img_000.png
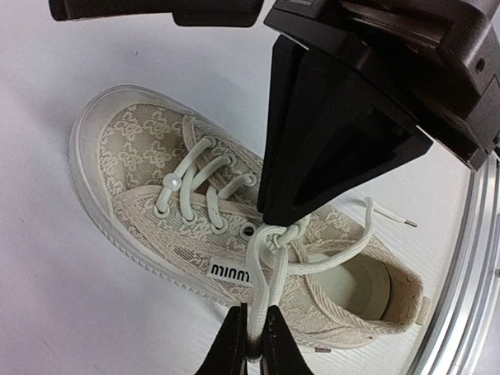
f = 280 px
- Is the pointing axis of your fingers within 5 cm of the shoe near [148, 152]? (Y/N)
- N
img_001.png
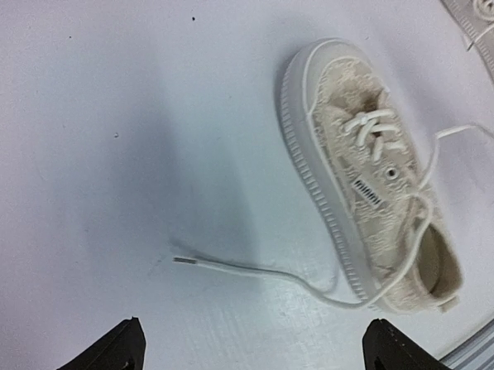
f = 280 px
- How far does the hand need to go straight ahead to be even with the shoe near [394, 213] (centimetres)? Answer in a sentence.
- Ignoring sideways offset, the shoe near [394, 213] is ahead of the fingertips along the gripper's pointing direction by 9.0 cm.
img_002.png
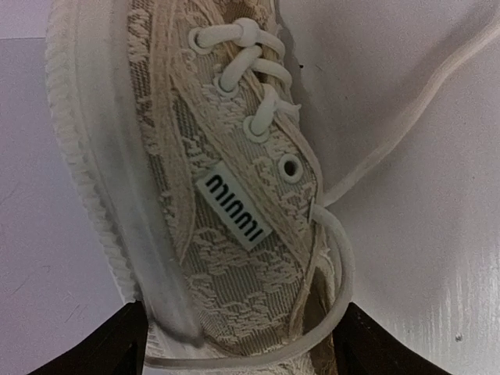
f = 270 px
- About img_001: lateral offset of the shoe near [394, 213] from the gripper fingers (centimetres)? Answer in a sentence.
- To line the gripper up with the shoe near [394, 213], it needs to move 9.1 cm to the right.
